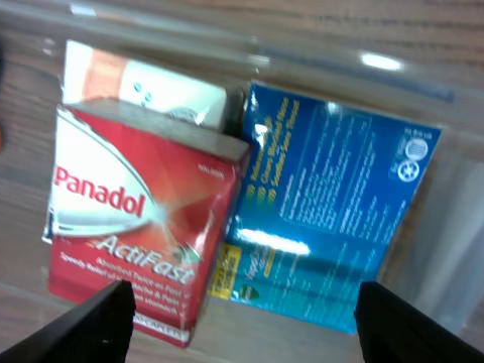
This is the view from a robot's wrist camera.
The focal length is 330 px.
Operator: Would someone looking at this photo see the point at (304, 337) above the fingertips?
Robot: no
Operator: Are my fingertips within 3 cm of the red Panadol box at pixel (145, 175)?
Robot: no
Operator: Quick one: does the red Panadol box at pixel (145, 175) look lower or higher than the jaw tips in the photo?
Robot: higher
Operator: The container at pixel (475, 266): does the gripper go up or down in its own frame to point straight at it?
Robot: down
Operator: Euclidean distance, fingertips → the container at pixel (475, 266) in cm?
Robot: 15.6 cm
